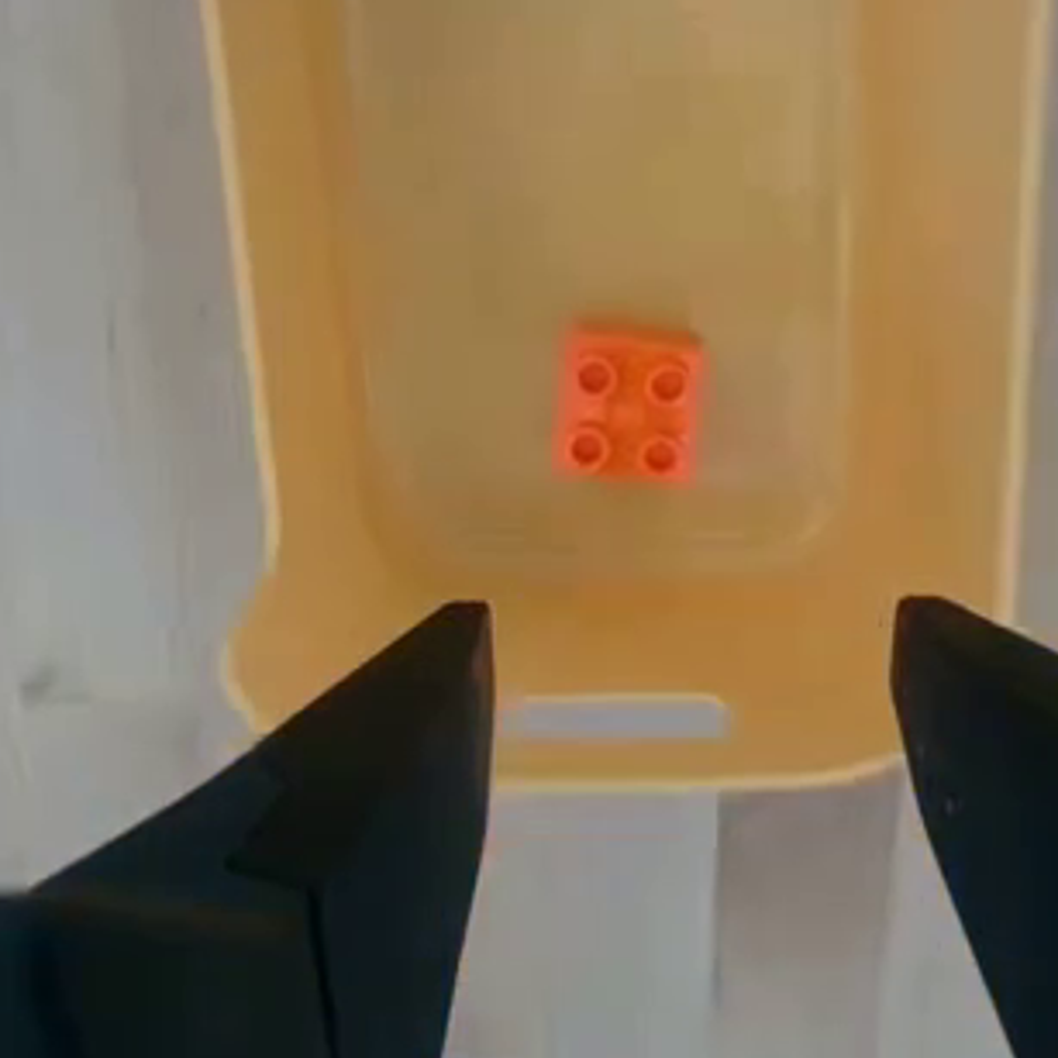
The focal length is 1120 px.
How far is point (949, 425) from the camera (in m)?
0.215
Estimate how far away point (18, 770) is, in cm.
31.1
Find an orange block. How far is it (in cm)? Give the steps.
Location: (632, 401)
Edge pixels: (623, 481), (632, 329)
Apparent size = sqrt((632 - 623)**2 + (481 - 329)**2) = 152 px
Physical size ~ 3.5 cm
Depth = focal length * physical size / apparent size = 1120 * 3.5 / 152 = 25.8 cm
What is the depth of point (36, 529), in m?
0.290
